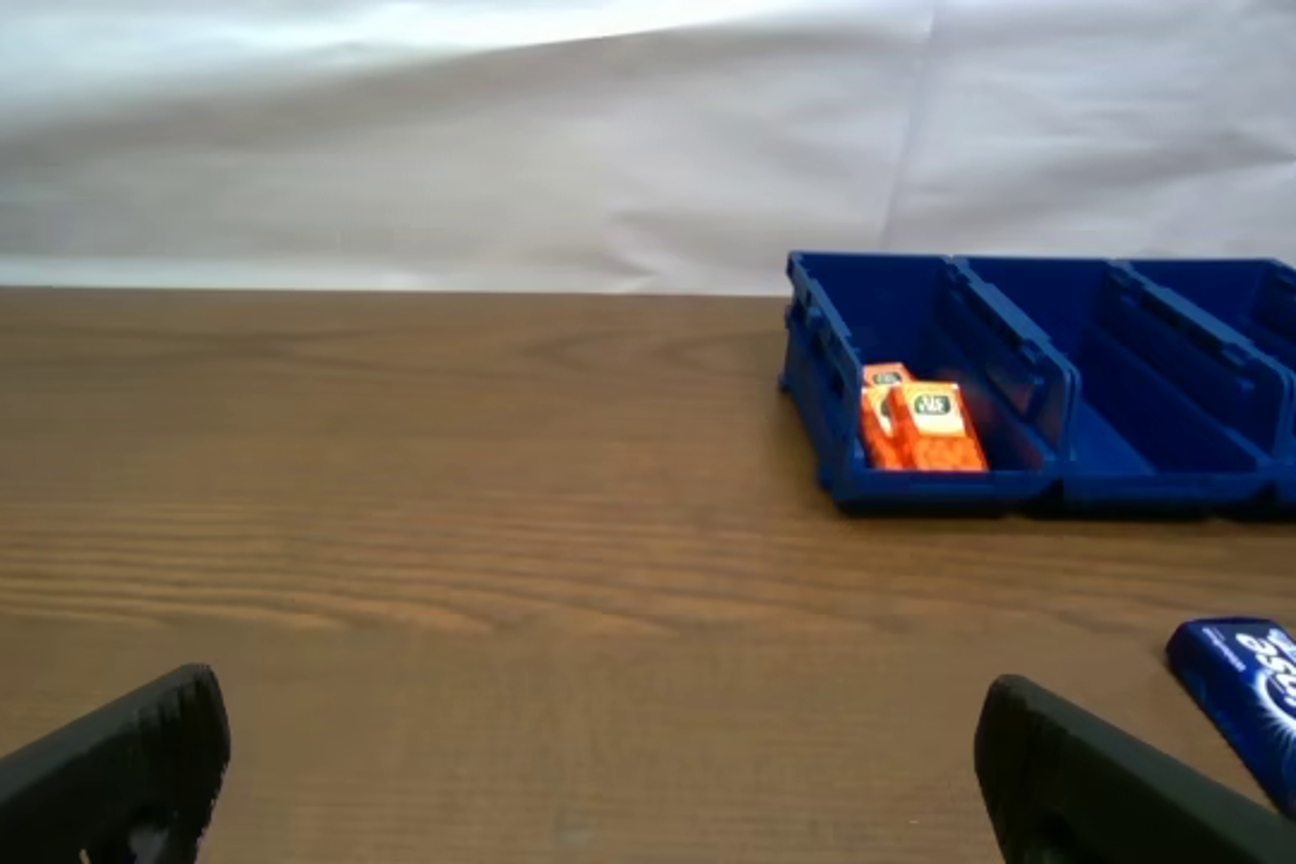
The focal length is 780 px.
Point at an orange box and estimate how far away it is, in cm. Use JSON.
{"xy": [934, 440], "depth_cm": 38.0}
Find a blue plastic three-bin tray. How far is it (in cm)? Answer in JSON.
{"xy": [1160, 375], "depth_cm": 41.5}
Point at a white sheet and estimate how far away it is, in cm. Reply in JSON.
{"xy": [454, 145], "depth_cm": 53.5}
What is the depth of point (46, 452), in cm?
42.7
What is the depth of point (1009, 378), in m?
0.382
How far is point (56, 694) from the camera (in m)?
0.293
